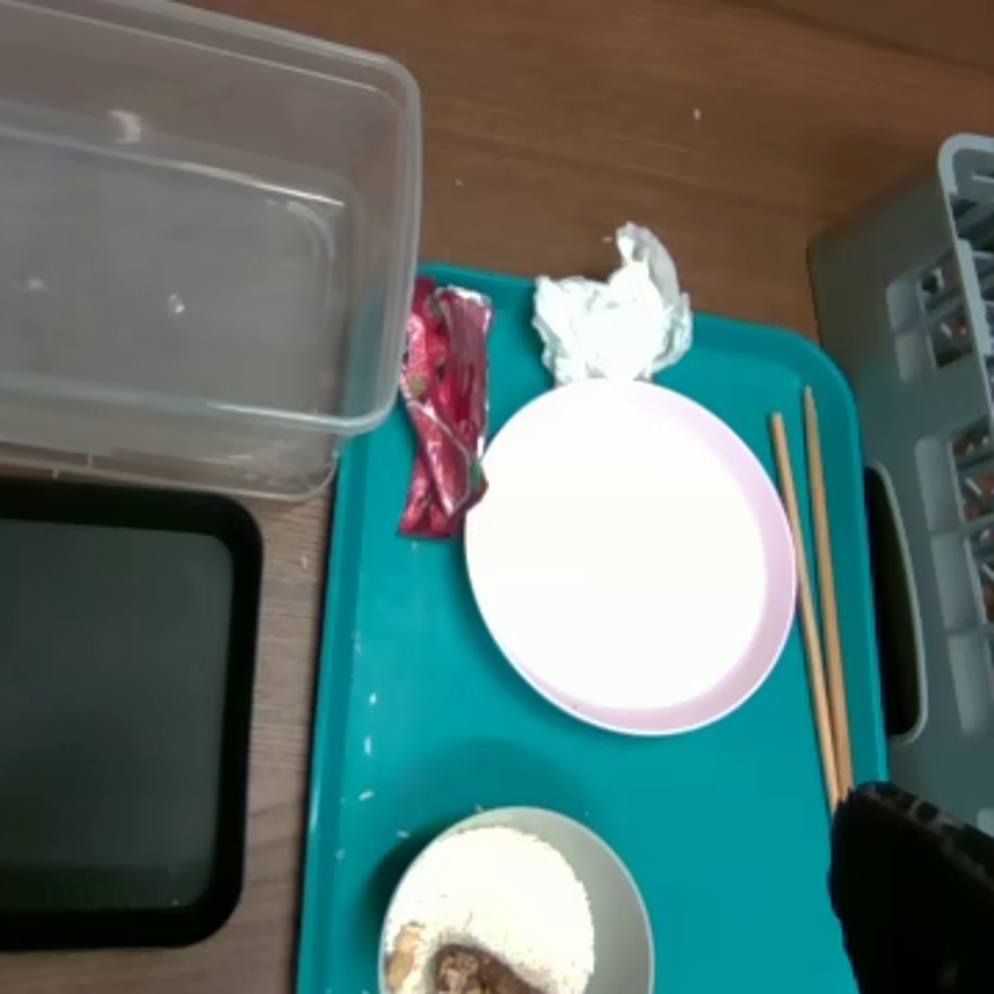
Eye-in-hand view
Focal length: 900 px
How far are the fingers' ends from the crinkled red wrapper at (451, 313) (millimeters)? Reply in plain English. Distance from the fingertips to the crinkled red wrapper at (451, 313): 394 millimeters.
How far are the fingers' ends from the bowl at (617, 907) (millimeters)? Tell me briefly. Distance from the fingertips to the bowl at (617, 907): 353 millimeters.
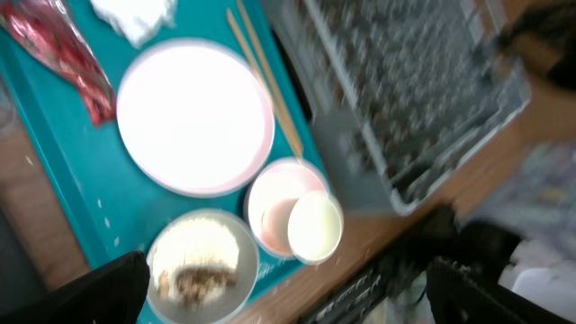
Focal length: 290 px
How far are the fingers' ends from the chopstick at (281, 111) (millimeters)? Tell me briefly. Distance from the fingertips to the chopstick at (281, 111): 347 millimeters.
How far are the fingers' ends from the bowl at (291, 178) (millimeters)? Tell me briefly. Distance from the fingertips to the bowl at (291, 178): 298 millimeters.
